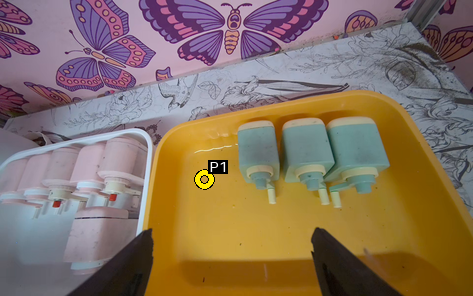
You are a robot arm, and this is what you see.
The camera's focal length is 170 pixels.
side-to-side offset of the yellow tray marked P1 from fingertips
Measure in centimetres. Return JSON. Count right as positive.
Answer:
{"right_cm": -5.3}
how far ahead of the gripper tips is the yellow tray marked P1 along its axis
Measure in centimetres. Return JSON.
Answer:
{"result_cm": 18.5}
